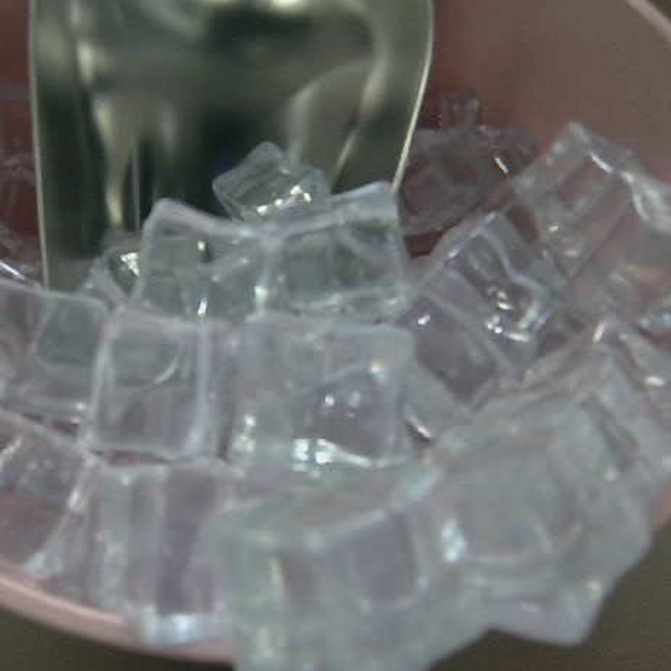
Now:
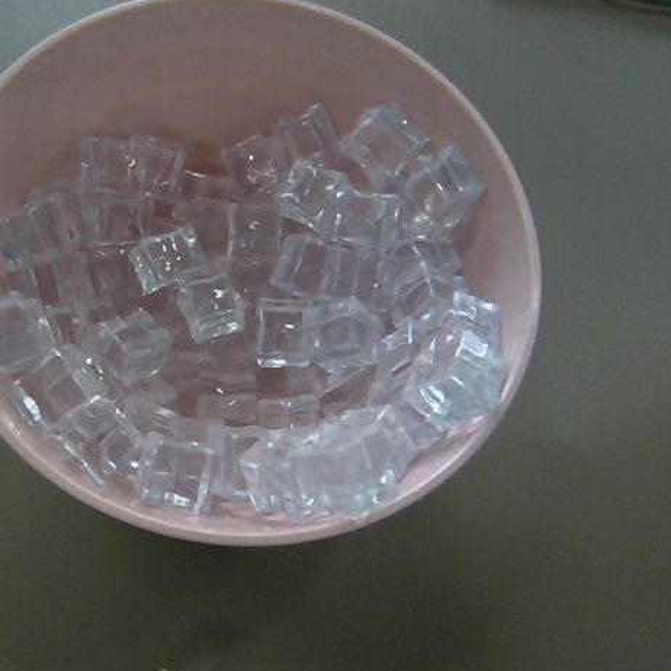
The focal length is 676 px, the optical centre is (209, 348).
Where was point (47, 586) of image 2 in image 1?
out of view
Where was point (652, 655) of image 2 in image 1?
out of view
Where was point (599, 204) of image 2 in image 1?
out of view
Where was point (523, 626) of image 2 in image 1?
out of view
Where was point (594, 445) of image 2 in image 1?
out of view
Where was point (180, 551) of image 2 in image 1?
out of view
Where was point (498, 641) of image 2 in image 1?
out of view
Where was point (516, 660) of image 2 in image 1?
out of view
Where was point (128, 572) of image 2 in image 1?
out of view
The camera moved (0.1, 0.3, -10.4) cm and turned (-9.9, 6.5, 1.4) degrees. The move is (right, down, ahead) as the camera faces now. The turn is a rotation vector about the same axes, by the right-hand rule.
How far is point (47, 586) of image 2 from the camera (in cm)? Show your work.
Match in image 1: out of view, so can't triangulate
Estimated depth ≈ 27.2 cm
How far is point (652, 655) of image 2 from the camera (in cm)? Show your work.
Match in image 1: out of view, so can't triangulate
Estimated depth ≈ 28.4 cm
